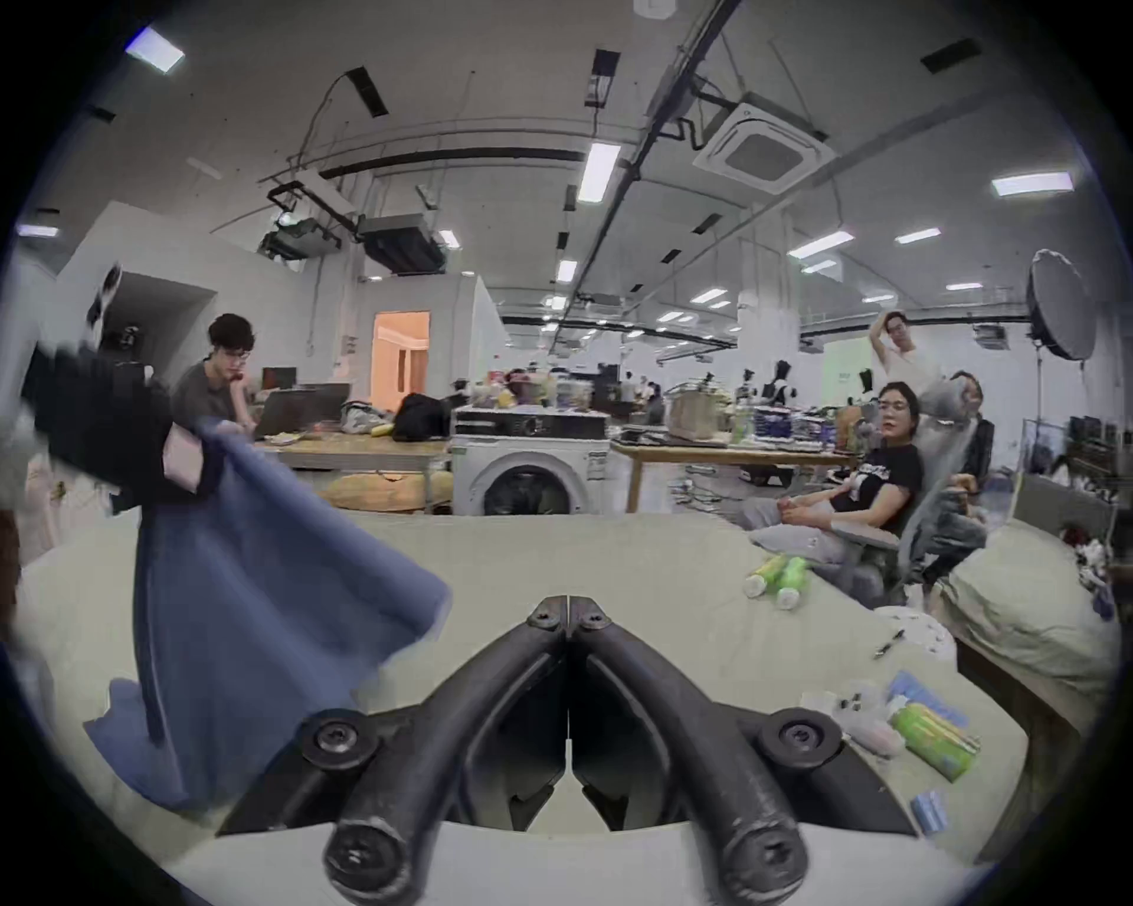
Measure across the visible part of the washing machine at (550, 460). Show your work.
True span ≈ 60.0 cm
Endpoints: (452, 460), (606, 460)
Span in pixels = 606 - 452 = 154 px
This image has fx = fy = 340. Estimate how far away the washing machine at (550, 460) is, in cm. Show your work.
Distance from the camera = focal length * true span / span in pixels = 340 * 60.0 / 154 = 132.5 cm
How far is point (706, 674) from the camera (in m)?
0.355
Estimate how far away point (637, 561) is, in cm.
69.2
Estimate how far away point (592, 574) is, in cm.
63.3
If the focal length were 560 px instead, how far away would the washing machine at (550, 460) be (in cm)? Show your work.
Distance from the camera = focal length * true span / span in pixels = 560 * 60.0 / 154 = 218.2 cm
